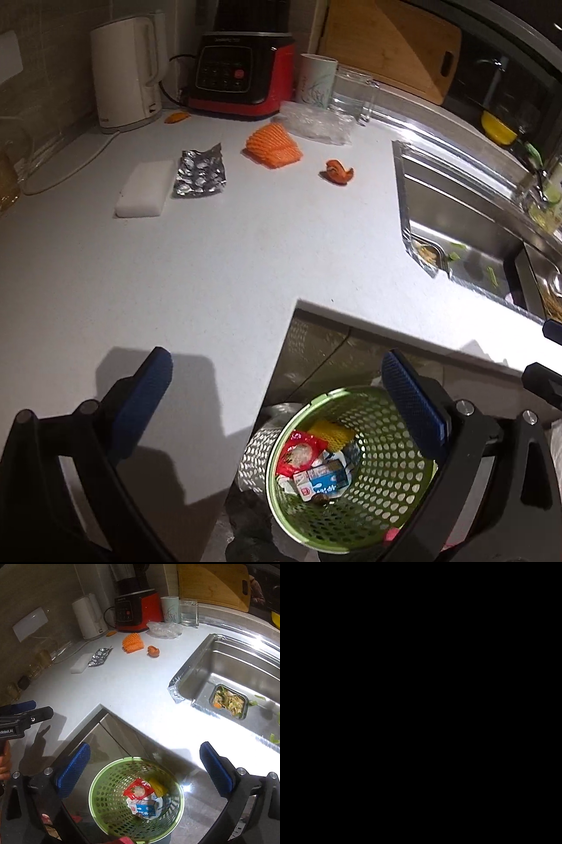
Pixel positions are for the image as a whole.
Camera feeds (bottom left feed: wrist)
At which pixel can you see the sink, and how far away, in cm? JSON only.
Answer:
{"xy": [241, 665], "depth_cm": 41.0}

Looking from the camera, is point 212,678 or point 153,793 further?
point 212,678

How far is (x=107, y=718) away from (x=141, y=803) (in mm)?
397

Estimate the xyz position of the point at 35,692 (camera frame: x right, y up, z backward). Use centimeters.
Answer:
(-44.9, 5.1, -43.9)

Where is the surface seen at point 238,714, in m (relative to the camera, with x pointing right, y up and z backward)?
(0.384, -0.040, -0.412)

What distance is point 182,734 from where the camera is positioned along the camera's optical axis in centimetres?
21.2

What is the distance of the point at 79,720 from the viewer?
0.28m

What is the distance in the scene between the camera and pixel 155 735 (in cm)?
22.2

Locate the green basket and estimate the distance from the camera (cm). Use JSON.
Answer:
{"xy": [101, 781], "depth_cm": 34.6}

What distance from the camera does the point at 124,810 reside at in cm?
41.0

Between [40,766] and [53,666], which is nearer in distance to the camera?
[40,766]

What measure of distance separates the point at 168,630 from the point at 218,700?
1.112 ft

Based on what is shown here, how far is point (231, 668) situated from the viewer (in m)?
0.46

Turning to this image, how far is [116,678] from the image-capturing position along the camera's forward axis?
0.34 metres

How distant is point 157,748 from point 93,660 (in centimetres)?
36.3

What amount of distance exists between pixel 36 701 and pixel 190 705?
20.42 inches

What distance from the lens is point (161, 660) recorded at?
0.35 metres

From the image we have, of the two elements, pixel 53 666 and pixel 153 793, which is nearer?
pixel 153 793

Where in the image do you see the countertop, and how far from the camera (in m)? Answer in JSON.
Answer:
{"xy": [123, 684], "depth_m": 0.323}

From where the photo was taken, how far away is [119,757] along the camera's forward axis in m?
0.49
